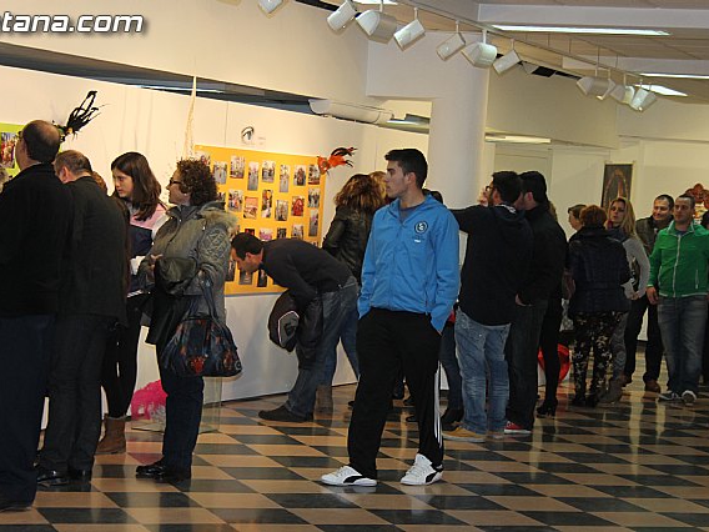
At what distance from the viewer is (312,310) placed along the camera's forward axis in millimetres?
8930

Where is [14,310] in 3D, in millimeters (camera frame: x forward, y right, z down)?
(5630, -1394, 182)

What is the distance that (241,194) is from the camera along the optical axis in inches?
374

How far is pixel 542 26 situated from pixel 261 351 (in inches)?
133

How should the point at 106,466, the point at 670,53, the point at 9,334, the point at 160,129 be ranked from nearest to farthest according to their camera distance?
the point at 9,334 < the point at 106,466 < the point at 160,129 < the point at 670,53

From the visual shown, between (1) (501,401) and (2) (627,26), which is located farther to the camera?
(2) (627,26)

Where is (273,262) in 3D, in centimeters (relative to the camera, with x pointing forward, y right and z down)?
(846, -50, -2)

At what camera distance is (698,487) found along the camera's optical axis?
25.4 ft

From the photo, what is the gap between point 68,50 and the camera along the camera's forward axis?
8080 mm

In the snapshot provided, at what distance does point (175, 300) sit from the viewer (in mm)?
6591

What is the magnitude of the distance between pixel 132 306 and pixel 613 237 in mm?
4656

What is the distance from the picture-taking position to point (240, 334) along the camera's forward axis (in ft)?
31.7

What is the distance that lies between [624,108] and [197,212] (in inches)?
453

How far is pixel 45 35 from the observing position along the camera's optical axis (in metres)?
7.91

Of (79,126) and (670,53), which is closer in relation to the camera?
(79,126)

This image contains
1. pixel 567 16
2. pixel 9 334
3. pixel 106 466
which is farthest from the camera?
pixel 567 16

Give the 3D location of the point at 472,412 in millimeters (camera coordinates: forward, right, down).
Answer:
(8632, 741, 922)

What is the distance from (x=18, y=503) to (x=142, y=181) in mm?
2020

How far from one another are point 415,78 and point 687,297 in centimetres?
291

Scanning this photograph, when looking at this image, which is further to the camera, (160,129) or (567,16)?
(567,16)

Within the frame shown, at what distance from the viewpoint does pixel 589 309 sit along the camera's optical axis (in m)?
10.4

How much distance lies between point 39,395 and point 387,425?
3672mm

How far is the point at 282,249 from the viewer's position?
8.51m
